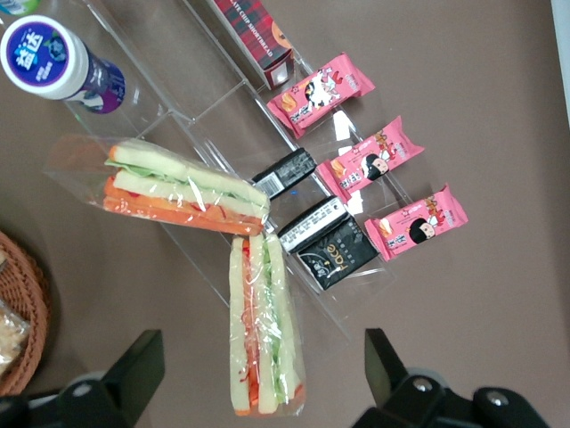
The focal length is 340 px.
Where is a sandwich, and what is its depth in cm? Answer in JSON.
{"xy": [158, 186], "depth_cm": 24.8}
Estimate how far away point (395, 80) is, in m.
0.47
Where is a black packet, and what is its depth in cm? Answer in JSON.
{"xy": [297, 165], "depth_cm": 33.5}
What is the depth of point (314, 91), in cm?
40.7
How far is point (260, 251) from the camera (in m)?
0.31
